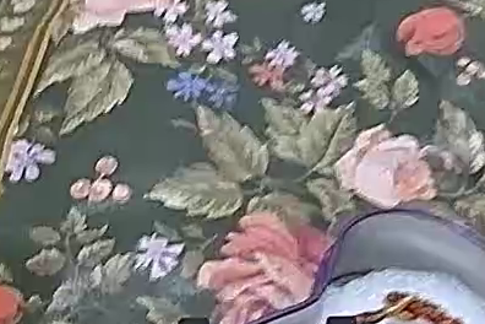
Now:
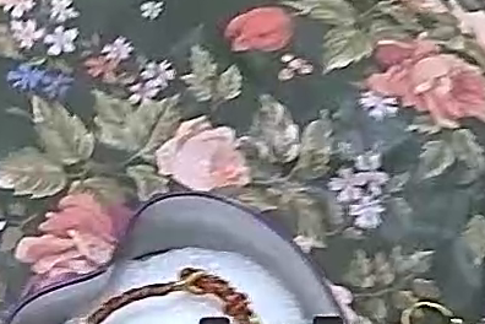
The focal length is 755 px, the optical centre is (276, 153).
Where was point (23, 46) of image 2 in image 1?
[181, 53]
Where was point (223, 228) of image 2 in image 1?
[429, 247]
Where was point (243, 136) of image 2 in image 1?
[426, 146]
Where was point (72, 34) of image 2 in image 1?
[232, 40]
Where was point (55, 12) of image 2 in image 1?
[211, 17]
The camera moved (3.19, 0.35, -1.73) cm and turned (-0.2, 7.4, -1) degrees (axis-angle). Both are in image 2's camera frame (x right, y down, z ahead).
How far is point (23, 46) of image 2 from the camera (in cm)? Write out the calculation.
Same point in image 1: (181, 53)
Lens distortion: too large to triangulate
Depth: about 30.0 cm
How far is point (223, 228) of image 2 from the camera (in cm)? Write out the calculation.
Same point in image 1: (429, 247)
Lens distortion: small
Corrected for the turn = (429, 247) rotated by (0.2, -7.4, 1) degrees = (328, 244)
Parallax in x = 328 - 223 = 105 px
Pixels from centre = 328 - 276 = 52 px
Depth = (focal length * move right - pixels from centre * move ahead) / parallax = (755 * 3.19 - 52 * (-1.73)) / 105 = (2408.45 - (-89.96)) / 105 = 2498.41 / 105 = 23.8 cm
